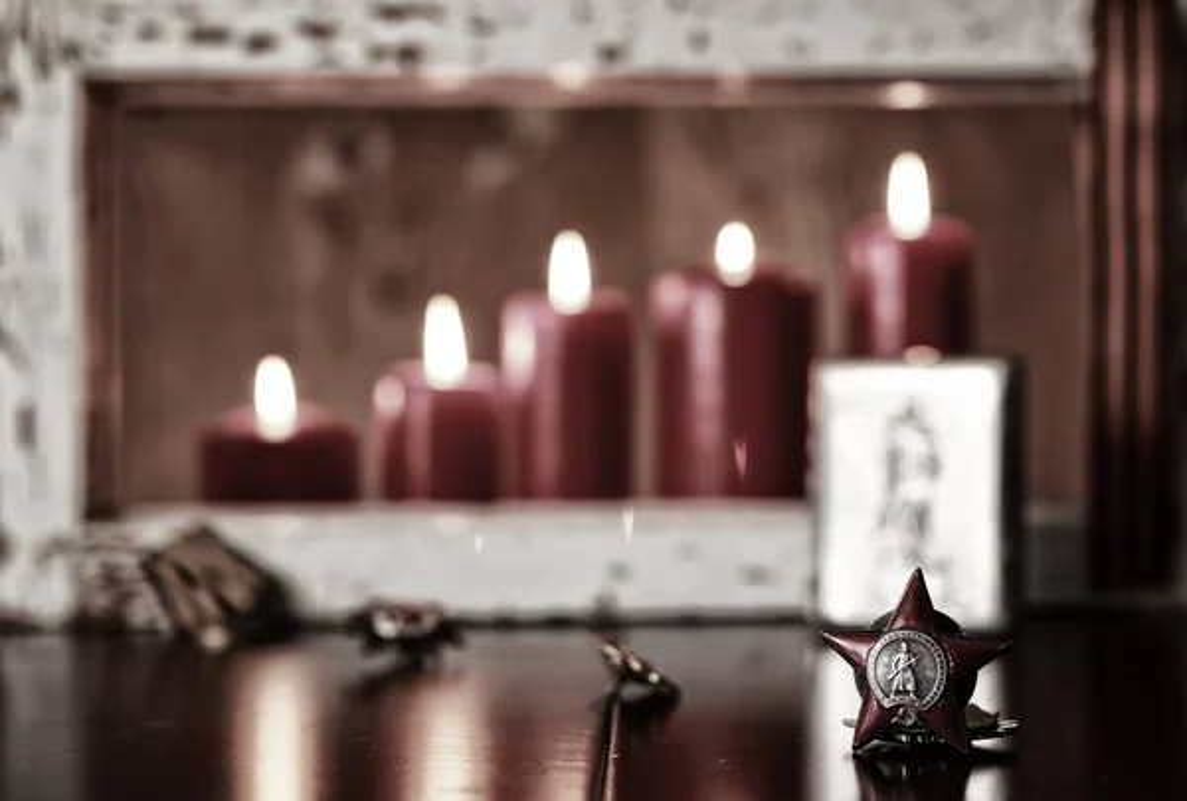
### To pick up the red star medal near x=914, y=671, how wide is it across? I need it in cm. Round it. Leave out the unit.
4

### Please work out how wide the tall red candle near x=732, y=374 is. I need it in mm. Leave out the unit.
61

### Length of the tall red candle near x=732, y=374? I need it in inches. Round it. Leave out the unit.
4

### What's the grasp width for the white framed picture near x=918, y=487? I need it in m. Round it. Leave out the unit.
0.08

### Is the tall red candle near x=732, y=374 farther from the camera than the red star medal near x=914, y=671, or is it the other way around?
tall red candle

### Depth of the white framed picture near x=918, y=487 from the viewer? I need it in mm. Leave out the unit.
825

